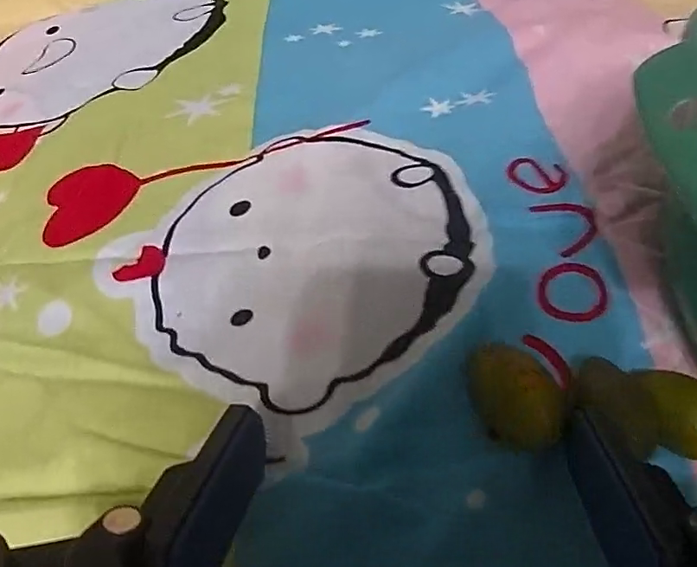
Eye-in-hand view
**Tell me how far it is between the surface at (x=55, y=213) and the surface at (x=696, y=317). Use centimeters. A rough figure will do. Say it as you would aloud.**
twenty-two centimetres

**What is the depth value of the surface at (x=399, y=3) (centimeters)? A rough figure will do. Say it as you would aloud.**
twenty-seven centimetres

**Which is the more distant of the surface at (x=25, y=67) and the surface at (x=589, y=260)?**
the surface at (x=25, y=67)

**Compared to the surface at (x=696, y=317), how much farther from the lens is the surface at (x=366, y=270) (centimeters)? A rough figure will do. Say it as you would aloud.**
three centimetres

